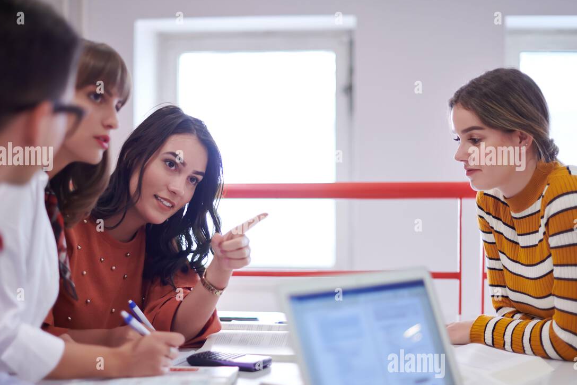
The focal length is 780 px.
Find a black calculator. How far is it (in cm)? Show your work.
Pixel: (229, 360)
Edges: (186, 358), (271, 363)
Size in pixels = √((271 - 186)² + (363 - 358)²) = 85 px
Real size ≈ 18.5 cm
Distance from the camera = focal length · real size / size in pixels = 780 · 18.5 / 85 = 169.8 cm
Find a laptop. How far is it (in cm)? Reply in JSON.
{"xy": [377, 354], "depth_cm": 120.2}
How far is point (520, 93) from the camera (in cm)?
198.3
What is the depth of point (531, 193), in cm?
196.8
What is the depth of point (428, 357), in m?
1.280
